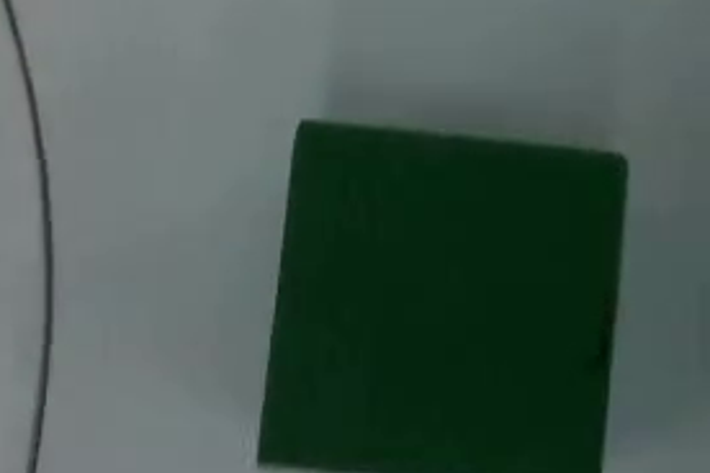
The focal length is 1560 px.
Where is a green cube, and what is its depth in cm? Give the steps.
Pixel: (451, 263)
Endpoints: (278, 291), (613, 327)
Apparent span = √((613 − 278)² + (327 − 291)²) = 337 px
True span ≈ 4.8 cm
Depth = focal length × true span ÷ apparent span = 1560 × 4.8 ÷ 337 = 22.2 cm
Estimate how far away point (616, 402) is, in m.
0.27
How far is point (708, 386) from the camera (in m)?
0.27
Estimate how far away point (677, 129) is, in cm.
27.5
